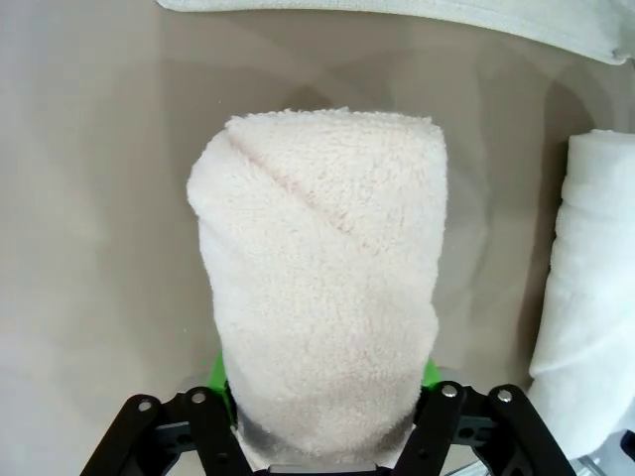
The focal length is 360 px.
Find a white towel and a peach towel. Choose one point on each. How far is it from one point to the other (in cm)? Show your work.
White towel: at (590, 308), depth ~ 15.0 cm
Peach towel: at (317, 288), depth ~ 8.7 cm
Difference in the image plane ~ 14.8 cm
Depth difference = 15.0 - 8.7 = 6.3 cm
Total distance = sqrt(difference in the image plane**2 + depth difference**2) = sqrt(14.8**2 + 6.3**2) = 16.1 cm
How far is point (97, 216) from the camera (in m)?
0.130
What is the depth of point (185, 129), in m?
0.129
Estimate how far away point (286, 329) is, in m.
0.090
